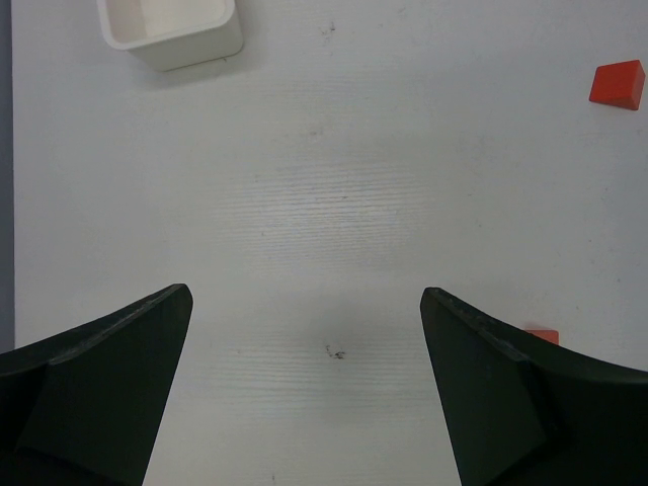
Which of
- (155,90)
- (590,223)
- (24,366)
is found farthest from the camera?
(155,90)

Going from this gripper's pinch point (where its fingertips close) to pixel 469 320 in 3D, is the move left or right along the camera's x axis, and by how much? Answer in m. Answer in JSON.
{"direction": "right", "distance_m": 0.046}

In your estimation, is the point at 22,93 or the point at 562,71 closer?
the point at 562,71

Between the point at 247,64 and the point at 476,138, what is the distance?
203mm

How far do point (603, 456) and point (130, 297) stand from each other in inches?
13.72

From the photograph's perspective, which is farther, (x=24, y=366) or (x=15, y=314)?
(x=15, y=314)

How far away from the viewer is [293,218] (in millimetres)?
332

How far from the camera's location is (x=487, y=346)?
0.09 meters

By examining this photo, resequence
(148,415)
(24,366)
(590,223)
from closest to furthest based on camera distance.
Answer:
(24,366)
(148,415)
(590,223)

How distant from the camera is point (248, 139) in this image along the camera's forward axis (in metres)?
0.34

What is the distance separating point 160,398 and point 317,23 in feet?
1.06

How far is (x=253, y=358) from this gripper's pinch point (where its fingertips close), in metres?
0.20

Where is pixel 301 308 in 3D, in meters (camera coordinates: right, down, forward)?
(-0.016, 0.049, 0.329)

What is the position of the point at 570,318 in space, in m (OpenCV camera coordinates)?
(0.201, 0.055, 0.314)

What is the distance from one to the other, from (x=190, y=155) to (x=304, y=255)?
0.429 ft

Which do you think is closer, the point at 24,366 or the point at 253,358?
the point at 24,366

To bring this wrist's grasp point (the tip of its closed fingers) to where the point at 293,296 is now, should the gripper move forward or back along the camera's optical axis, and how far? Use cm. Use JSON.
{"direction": "forward", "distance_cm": 18.0}

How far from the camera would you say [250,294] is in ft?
1.09

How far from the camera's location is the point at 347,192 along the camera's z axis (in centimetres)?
32.9

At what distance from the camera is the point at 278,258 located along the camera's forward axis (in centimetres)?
33.1

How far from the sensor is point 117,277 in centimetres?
34.1

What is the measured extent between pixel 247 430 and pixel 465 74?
34.8 cm

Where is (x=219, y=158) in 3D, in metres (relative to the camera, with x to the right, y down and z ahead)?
(-0.086, -0.078, 0.338)

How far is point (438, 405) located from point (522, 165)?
20.7cm

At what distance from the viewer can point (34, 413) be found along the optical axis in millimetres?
69

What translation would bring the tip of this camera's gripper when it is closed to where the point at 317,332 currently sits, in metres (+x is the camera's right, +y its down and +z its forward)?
(0.003, 0.052, 0.178)

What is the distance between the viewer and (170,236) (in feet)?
1.11
